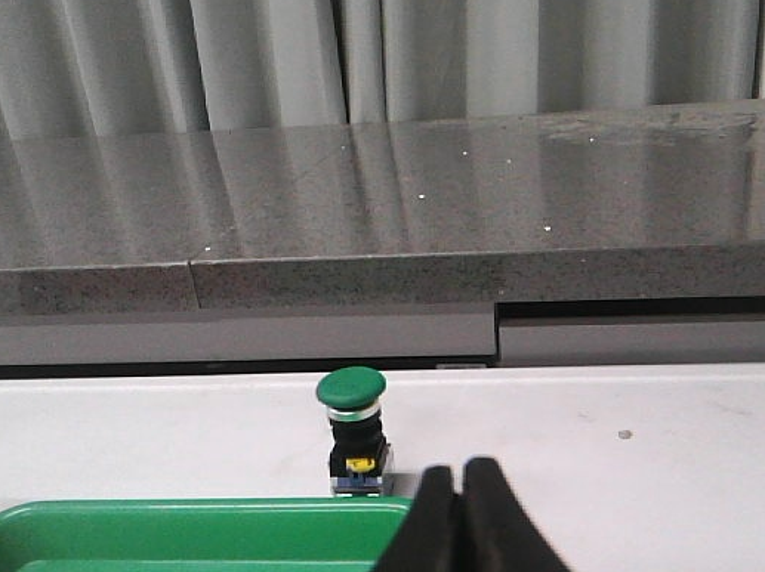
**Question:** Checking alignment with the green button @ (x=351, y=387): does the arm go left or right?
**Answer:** Left, I think.

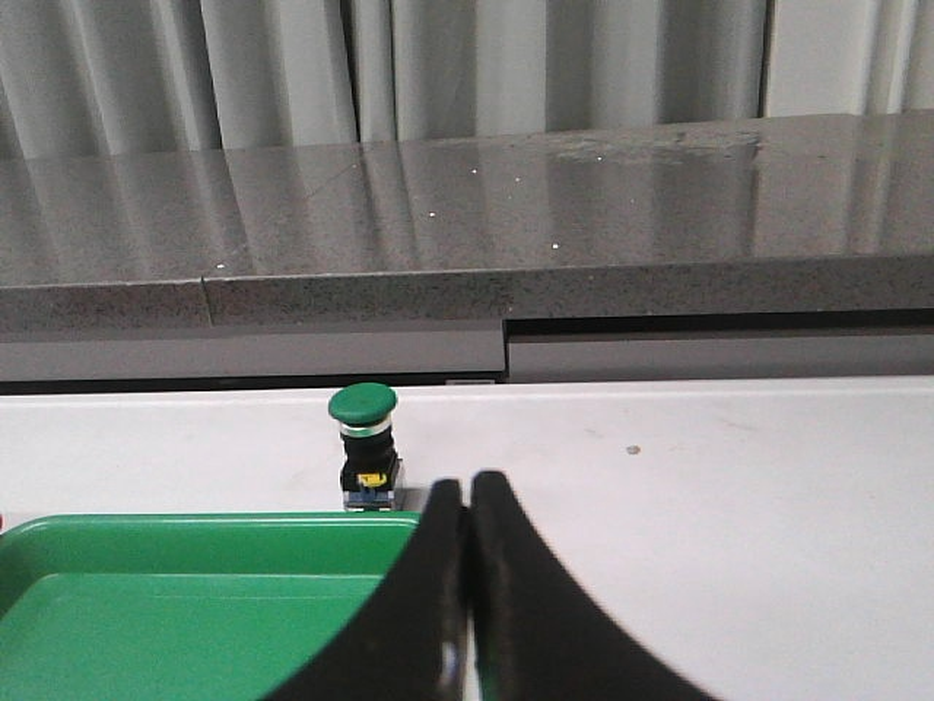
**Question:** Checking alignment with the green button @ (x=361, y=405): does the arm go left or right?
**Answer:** Left, I think.

